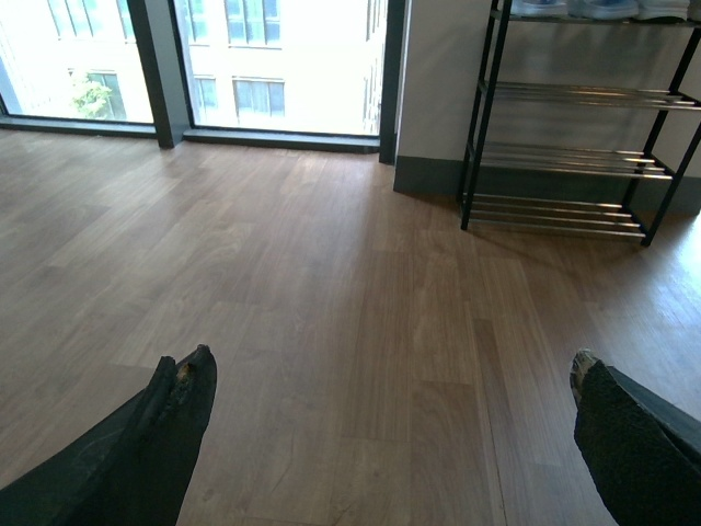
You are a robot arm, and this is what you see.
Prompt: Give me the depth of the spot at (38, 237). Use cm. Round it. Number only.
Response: 113

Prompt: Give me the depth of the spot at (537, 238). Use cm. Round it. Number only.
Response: 113

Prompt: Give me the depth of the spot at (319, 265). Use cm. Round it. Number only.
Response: 103

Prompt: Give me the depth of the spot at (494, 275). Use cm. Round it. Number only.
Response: 100

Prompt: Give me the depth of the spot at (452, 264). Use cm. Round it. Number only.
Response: 104

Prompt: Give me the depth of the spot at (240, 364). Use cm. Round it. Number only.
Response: 78

